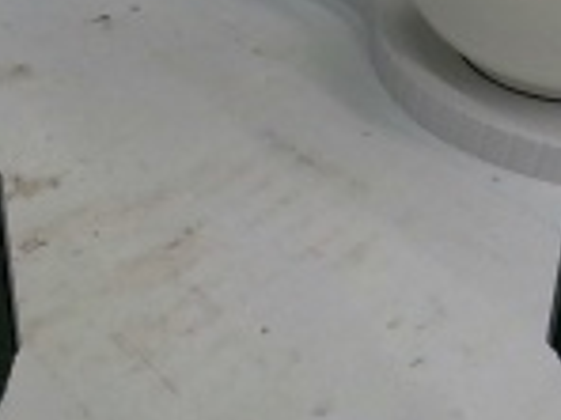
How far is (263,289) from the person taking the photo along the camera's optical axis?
0.251m

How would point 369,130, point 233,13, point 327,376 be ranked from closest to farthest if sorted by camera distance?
point 327,376 < point 369,130 < point 233,13

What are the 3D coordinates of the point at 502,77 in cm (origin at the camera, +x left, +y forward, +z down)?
(-7.7, 30.0, -4.6)

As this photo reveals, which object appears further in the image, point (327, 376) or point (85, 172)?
point (85, 172)

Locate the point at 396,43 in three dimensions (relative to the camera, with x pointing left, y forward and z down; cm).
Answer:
(-4.4, 33.3, -6.5)

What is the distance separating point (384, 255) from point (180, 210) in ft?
0.229

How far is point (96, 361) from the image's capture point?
0.752ft

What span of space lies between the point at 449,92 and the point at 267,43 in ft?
0.289

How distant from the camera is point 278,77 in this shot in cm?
33.9

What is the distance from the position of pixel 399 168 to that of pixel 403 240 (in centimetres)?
3.7

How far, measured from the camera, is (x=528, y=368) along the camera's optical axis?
0.759 ft

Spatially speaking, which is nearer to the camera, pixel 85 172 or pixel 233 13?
pixel 85 172

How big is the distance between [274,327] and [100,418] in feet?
0.187

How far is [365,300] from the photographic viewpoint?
0.249 meters

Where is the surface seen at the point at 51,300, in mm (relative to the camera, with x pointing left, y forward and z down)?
(70, 246, 28)

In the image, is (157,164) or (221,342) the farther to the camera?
(157,164)

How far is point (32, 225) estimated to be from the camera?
270 mm

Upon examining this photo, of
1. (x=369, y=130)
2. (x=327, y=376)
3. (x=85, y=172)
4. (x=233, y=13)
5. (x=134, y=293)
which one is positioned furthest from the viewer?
(x=233, y=13)

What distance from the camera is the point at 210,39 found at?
1.182ft

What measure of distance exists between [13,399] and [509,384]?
136 millimetres

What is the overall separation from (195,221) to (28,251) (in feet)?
0.181

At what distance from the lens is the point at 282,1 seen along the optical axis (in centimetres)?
38.5

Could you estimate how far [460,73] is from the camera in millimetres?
317
